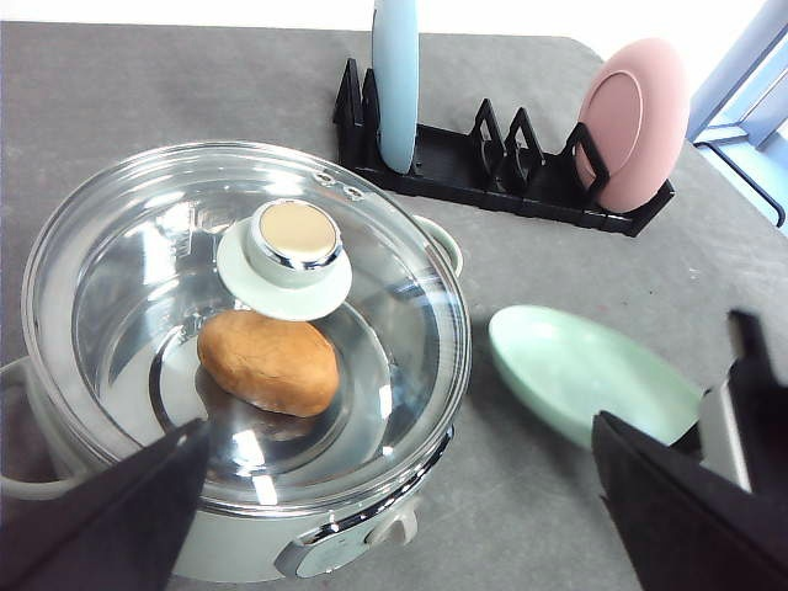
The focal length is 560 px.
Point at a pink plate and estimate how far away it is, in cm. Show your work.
Location: (633, 118)
Edge pixels: (608, 211), (654, 39)
Apparent size = sqrt((654 - 608)**2 + (211 - 39)**2) = 178 px
True size ~ 19.7 cm
Depth = focal length * true size / apparent size = 560 * 19.7 / 178 = 62.0 cm
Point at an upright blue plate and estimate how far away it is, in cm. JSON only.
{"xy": [397, 74], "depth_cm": 50.8}
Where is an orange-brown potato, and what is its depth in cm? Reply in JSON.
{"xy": [267, 360], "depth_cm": 34.2}
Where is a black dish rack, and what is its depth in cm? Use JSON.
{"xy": [493, 172], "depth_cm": 66.9}
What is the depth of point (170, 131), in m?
0.582
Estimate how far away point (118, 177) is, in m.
0.323
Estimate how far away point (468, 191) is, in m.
0.660
